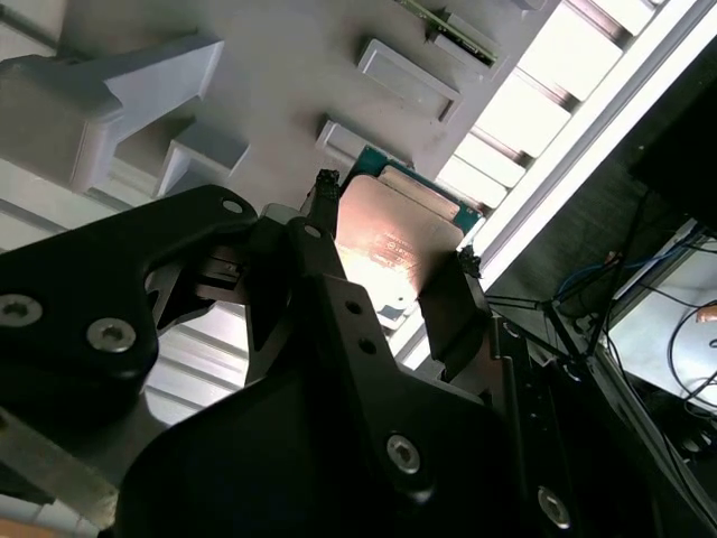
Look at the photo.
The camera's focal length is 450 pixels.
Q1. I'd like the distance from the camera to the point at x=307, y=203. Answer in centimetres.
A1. 14 centimetres

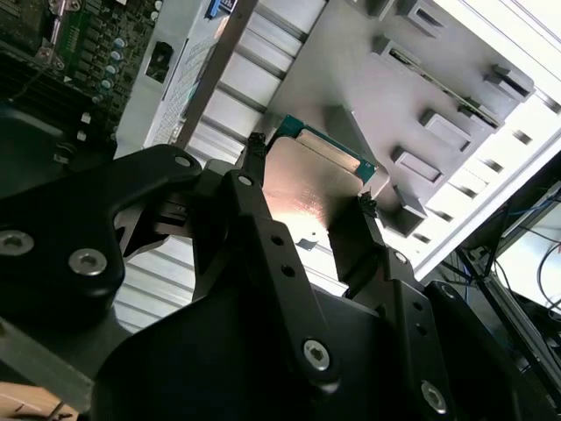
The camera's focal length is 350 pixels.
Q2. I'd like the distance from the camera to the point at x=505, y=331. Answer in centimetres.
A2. 182 centimetres

